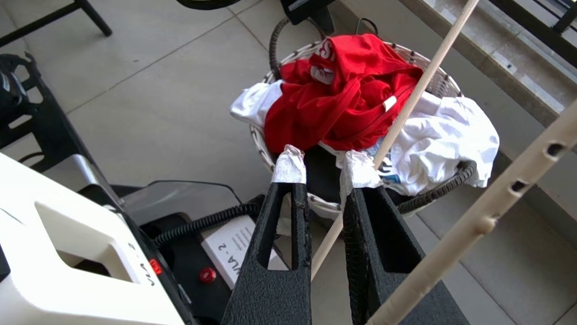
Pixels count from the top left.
The photo places the laundry basket seen at (259, 144) at a depth of 62 cm.
Comparing the spot at pixel (521, 255) and the white garment seen at (440, 136), the more distant object is the spot at pixel (521, 255).
Of the spot at pixel (87, 116) and the spot at pixel (301, 128), nearest the camera position is the spot at pixel (301, 128).
The scene depth at the red garment seen at (340, 92) is 53 cm.
The spot at pixel (342, 12) lies at a distance from the red garment seen at (340, 92) of about 65 cm.
Of the spot at pixel (313, 174) and the spot at pixel (455, 204), the more distant from the viewpoint is the spot at pixel (455, 204).
